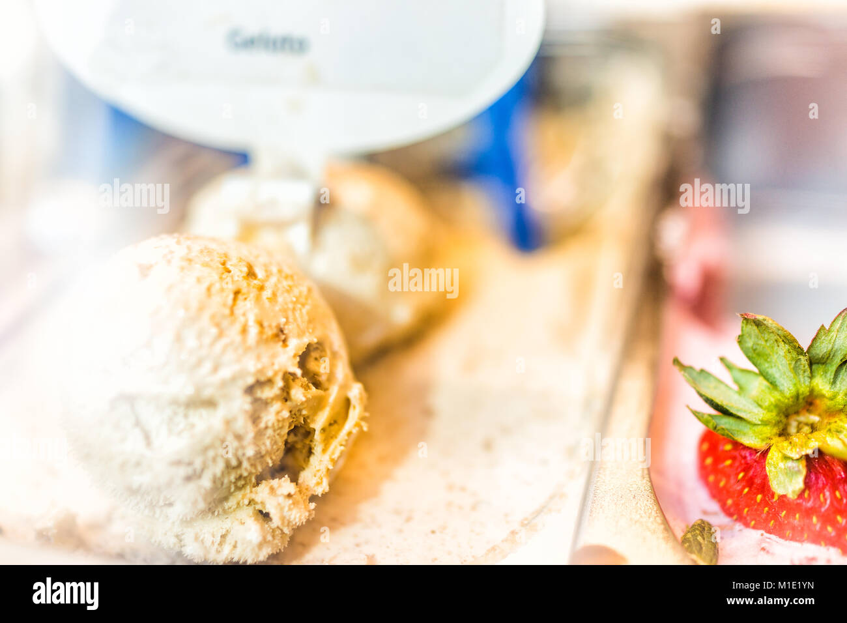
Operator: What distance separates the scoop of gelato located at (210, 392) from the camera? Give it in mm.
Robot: approx. 134 mm
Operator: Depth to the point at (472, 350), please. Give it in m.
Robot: approx. 0.19 m
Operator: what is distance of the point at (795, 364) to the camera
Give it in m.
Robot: approx. 0.14 m
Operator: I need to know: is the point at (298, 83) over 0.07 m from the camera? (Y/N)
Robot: Y
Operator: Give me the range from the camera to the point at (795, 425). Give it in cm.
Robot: approx. 14 cm
